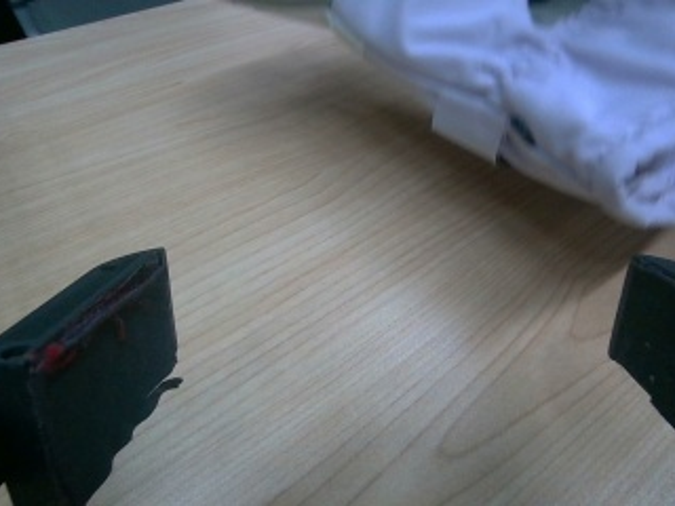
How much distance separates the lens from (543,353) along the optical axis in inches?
5.52

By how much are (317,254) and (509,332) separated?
0.076 m

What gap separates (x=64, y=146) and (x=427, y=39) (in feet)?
0.679

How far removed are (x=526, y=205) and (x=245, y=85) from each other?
7.82 inches

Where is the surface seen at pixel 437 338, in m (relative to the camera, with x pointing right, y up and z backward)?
(0.033, -0.028, -0.147)

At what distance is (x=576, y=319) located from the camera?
5.85 inches

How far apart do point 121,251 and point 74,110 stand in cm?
15.5

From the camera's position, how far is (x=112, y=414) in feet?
0.226

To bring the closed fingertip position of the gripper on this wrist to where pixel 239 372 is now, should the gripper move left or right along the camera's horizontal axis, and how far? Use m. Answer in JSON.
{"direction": "left", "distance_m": 0.043}

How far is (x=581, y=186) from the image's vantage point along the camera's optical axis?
0.463ft

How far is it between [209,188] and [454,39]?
0.125 meters

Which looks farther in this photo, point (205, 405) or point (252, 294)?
point (252, 294)

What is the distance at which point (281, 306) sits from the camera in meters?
0.161

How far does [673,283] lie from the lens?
74 millimetres

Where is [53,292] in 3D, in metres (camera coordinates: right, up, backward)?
(-0.106, -0.015, -0.173)

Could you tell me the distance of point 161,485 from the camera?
12.0cm

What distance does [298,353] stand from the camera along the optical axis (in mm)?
147

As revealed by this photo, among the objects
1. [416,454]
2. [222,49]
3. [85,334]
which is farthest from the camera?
[222,49]

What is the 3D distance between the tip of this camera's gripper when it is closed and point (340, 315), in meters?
0.047

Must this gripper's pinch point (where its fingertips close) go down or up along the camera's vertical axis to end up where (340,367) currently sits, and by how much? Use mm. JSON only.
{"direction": "down", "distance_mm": 28}

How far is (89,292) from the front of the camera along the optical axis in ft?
0.225

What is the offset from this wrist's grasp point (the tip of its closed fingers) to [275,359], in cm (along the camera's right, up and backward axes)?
(-3.2, -2.6, -3.2)

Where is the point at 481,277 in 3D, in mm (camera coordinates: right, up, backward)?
(53, -9, -165)

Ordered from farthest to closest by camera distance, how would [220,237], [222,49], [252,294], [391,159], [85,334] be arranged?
[222,49] > [391,159] > [220,237] > [252,294] > [85,334]

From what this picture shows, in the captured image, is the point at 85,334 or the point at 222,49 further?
the point at 222,49

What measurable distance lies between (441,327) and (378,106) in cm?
16.0

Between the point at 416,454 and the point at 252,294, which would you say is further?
the point at 252,294
